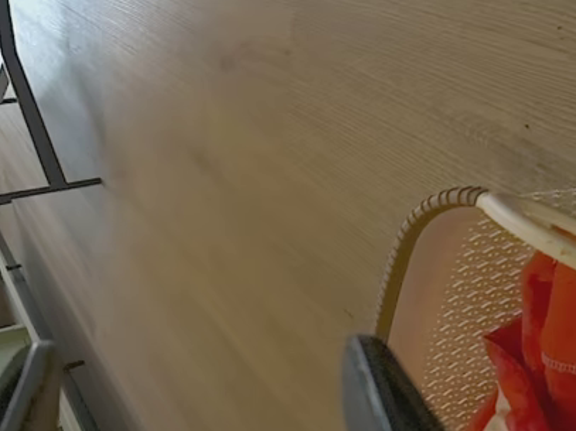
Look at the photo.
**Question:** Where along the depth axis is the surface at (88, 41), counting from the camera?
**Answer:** ~1.423 meters

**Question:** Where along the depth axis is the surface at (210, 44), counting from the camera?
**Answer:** ~0.949 meters

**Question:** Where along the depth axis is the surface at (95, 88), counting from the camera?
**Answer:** ~1.427 meters

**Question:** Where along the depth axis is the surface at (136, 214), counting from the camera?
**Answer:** ~1.369 meters

